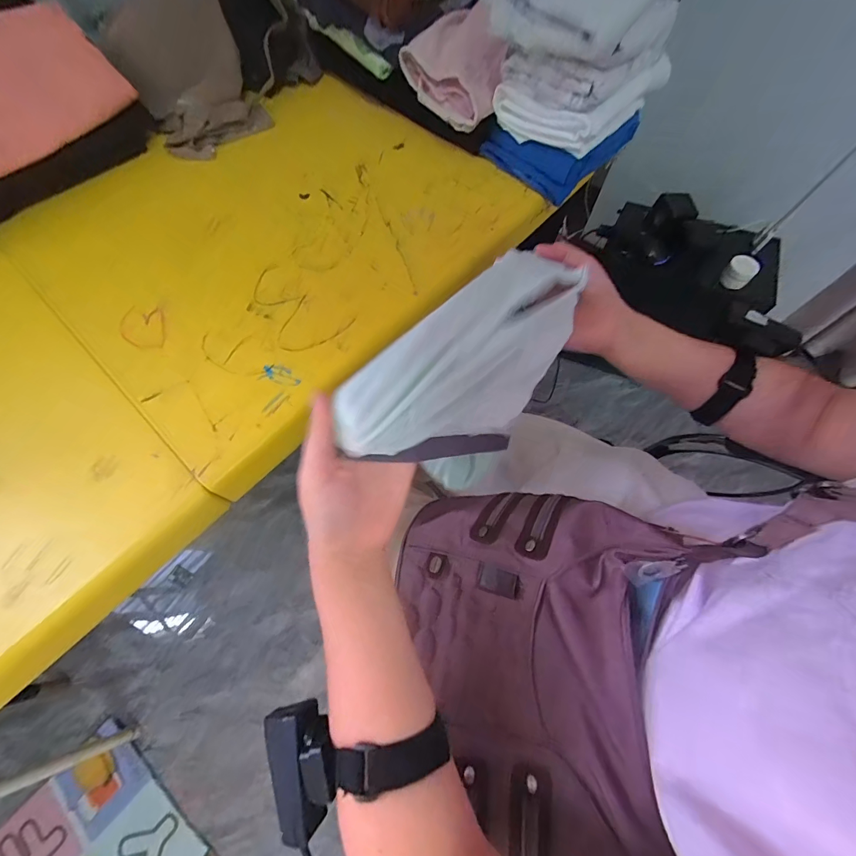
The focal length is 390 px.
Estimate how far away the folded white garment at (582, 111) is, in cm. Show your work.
Opposite edges: (498, 83), (667, 82)
True span: about 17.0 cm
Span in pixels = sqrt((667 - 498)^2 + (83 - 82)^2) = 169 px
Distance from the camera = focal length * true span / span in pixels = 390 * 17.0 / 169 = 39.2 cm
